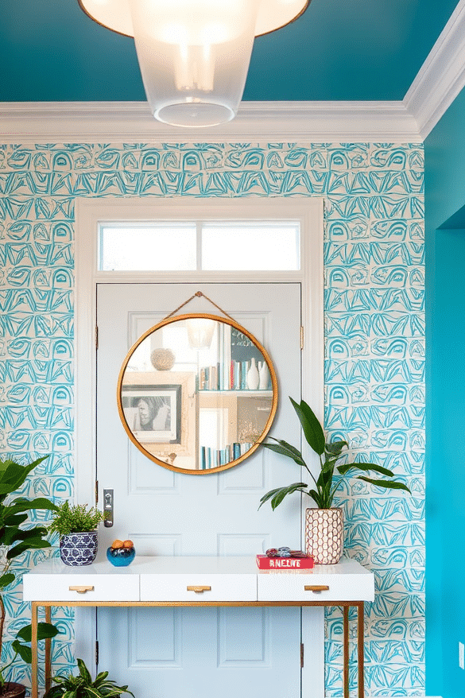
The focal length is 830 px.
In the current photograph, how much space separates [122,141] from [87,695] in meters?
2.51

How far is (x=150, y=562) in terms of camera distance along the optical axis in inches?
137

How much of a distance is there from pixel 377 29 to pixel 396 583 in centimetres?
236

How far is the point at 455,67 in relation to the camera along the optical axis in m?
3.43

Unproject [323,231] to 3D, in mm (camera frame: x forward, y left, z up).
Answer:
(3973, -425, 543)

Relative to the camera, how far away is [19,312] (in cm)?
389

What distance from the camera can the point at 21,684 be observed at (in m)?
3.62

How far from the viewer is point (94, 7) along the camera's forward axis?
79.4 inches

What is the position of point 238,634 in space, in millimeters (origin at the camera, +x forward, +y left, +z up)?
(3708, -27, -1314)

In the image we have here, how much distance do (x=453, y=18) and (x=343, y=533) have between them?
6.90 ft

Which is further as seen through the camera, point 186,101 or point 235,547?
point 235,547

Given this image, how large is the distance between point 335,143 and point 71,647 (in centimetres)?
267

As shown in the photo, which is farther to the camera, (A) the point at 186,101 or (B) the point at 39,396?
(B) the point at 39,396

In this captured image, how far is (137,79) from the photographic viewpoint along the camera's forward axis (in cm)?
364

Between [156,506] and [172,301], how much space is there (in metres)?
0.96

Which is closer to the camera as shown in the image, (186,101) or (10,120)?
(186,101)

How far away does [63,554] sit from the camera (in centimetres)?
337

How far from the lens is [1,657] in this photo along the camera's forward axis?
3.50 m

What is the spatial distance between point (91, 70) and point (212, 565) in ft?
6.99

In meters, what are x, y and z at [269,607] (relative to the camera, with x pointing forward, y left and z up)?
(3.73, -0.17, -1.19)

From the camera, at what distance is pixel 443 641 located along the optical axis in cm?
368
